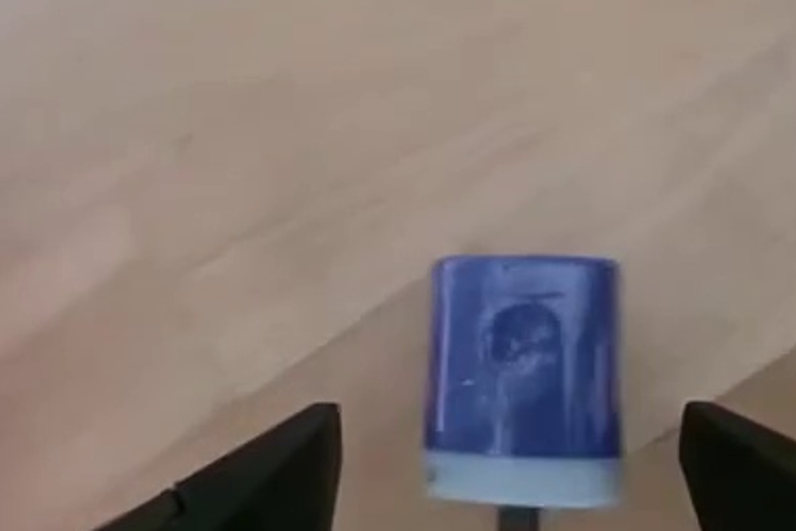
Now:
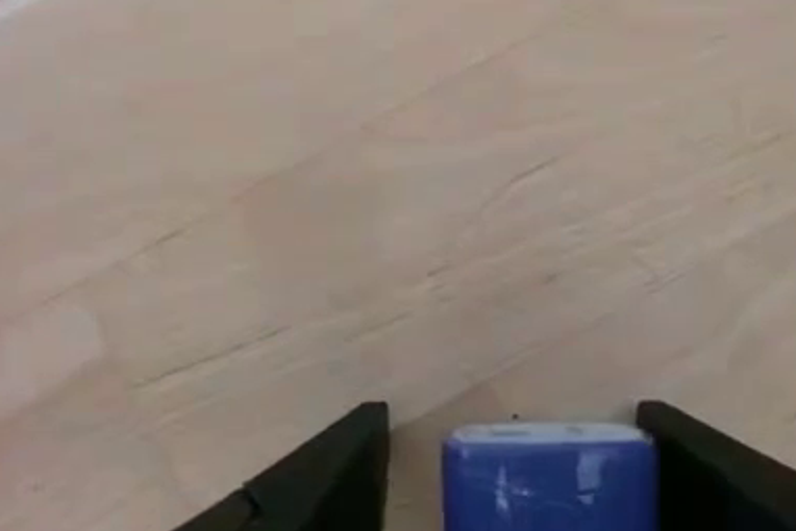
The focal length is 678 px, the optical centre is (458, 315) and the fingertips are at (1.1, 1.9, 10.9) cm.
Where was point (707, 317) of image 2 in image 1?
[675, 164]
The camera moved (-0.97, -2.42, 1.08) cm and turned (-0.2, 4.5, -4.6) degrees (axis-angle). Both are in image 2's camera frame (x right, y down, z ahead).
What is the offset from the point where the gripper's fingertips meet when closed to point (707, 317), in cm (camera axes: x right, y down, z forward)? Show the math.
Match in image 1: (675, 164)
Lens distortion: small
With the camera's turn undone = (675, 164) rotated by (0.2, -4.5, 4.6) degrees = (629, 180)
Parallax in y = 180 - 317 = -137 px
Pixels from centre = 180 - 315 = -135 px
Depth = (focal length * move down - pixels from centre * move ahead) / parallax = (678 * (-2.42) - (-135) * 1.08) / (-137) = (-1640.76 - (-145.8)) / (-137) = -1494.96 / (-137) = 10.9 cm
Right of the camera = (x - centre x) * depth / focal length = (707 - 458) * 10.9 / 678 = 4.0 cm
Down from the camera = (y - centre y) * depth / focal length = (317 - 315) * 10.9 / 678 = 0.0 cm
Offset = (right, down, depth) - fingertips = (4.0, 0.0, 10.9) - (1.1, 1.9, 10.9) = (2.9, -1.9, 0.0) cm
Would the fingertips close on that exact spot? maybe
